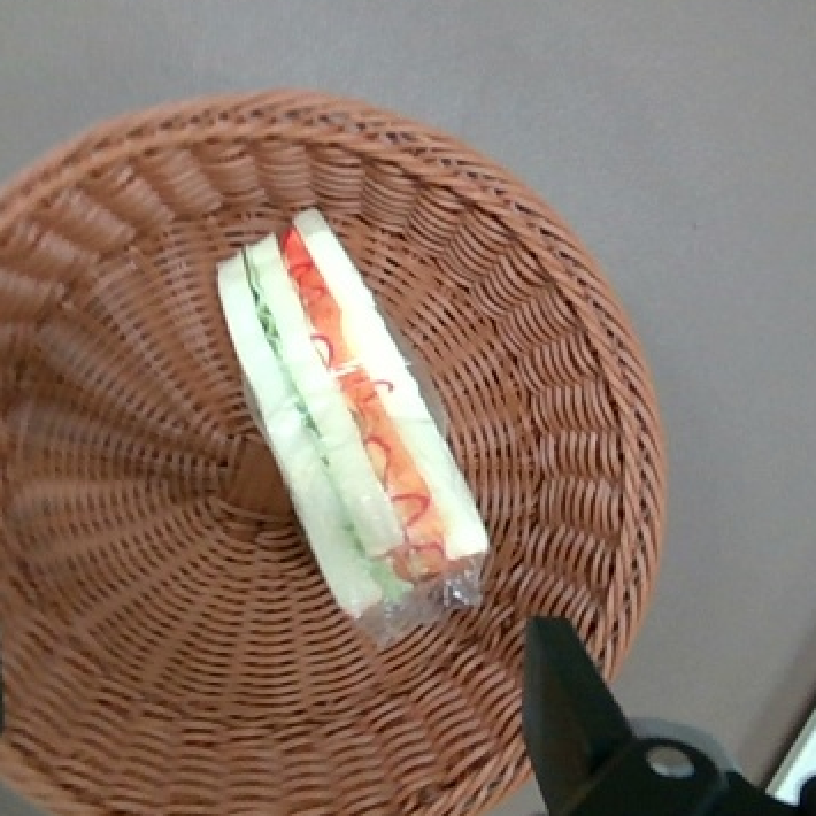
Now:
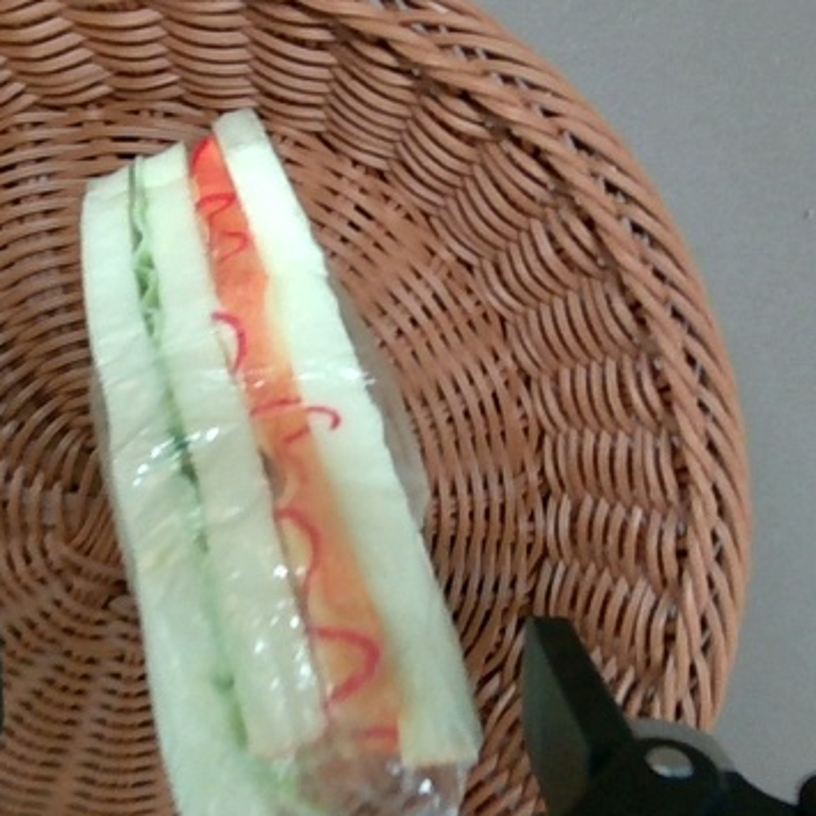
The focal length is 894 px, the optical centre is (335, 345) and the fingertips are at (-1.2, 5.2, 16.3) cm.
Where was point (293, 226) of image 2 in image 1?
[352, 279]
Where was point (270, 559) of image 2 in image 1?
[363, 460]
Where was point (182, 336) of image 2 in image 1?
[295, 351]
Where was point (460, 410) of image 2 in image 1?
[472, 384]
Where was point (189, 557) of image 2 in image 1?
[319, 467]
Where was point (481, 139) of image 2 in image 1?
[460, 210]
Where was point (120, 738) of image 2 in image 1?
[269, 631]
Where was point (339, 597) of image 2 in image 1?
[403, 477]
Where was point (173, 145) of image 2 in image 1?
[267, 235]
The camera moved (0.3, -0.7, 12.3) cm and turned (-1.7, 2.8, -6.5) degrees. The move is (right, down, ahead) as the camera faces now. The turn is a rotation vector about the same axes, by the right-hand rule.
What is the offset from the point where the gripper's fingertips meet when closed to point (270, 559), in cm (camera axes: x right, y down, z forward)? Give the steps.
Match in image 1: (363, 460)
Lens distortion: small
With the camera's turn undone = (363, 460) rotated by (1.7, -2.8, 6.5) degrees = (308, 433)
Shift in y = 433 - 559 = -126 px
Pixels from centre = 433 - 345 = 88 px
Depth = (focal length · move down - pixels from centre · move ahead) / shift = (894 · (-0.7) - 88 · 12.3) / (-126) = (-625.8 - 1082.4) / (-126) = -1708.2 / (-126) = 13.6 cm
Right of the camera = (x - centre x) · depth / focal length = (270 - 335) · 13.6 / 894 = -1.0 cm
Down from the camera = (y - centre y) · depth / focal length = (559 - 345) · 13.6 / 894 = 3.3 cm
Offset = (right, down, depth) - fingertips = (-1.0, 3.3, 13.6) - (-1.2, 5.2, 16.3) = (0.2, -1.9, -2.7) cm
Would the fingertips close on that exact spot? no
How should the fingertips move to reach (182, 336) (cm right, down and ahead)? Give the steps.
Match in image 1: (295, 351)
Lens distortion: small
With the camera's turn undone = (295, 351) rotated by (1.7, -2.8, 6.5) degrees = (252, 317)
Shift in x = 252 - 182 = 70 px
Pixels from centre = 252 - 335 = -83 px
Depth = (focal length · move right - pixels from centre · move ahead) / shift = (894 · 0.3 - (-83) · 12.3) / 70 = (268.2 - (-1020.9)) / 70 = 1289.1 / 70 = 18.4 cm
Right of the camera = (x - centre x) · depth / focal length = (182 - 335) · 18.4 / 894 = -3.1 cm
Down from the camera = (y - centre y) · depth / focal length = (336 - 345) · 18.4 / 894 = -0.2 cm
Offset = (right, down, depth) - fingertips = (-3.1, -0.2, 18.4) - (-1.2, 5.2, 16.3) = (-1.9, -5.4, 2.1) cm
Would the fingertips close on that exact spot? no
